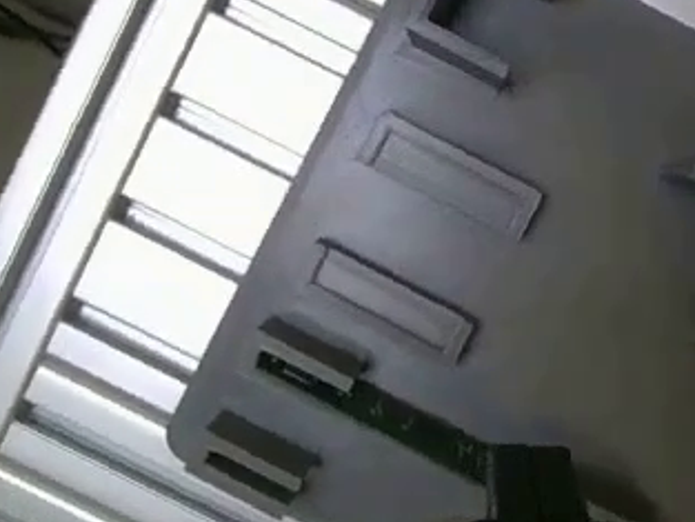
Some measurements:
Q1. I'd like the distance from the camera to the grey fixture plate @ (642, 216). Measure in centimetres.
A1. approximately 28 cm

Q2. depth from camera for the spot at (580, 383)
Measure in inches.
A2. approximately 11 in

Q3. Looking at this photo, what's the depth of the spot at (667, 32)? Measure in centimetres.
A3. approximately 27 cm

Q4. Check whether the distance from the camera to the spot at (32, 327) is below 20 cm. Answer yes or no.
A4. no

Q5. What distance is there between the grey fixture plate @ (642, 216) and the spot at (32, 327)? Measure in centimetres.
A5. approximately 21 cm

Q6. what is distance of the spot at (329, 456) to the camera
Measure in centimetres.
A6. approximately 30 cm

